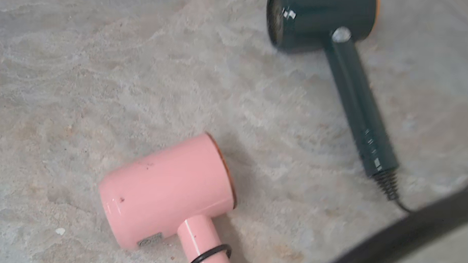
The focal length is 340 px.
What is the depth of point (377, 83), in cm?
42.7
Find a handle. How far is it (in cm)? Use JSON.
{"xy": [373, 145], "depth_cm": 35.8}
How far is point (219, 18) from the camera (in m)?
0.464
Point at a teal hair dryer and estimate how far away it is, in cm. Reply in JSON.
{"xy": [322, 11], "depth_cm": 38.9}
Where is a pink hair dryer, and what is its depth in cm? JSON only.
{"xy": [166, 196], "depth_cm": 29.7}
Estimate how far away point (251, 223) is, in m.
0.358
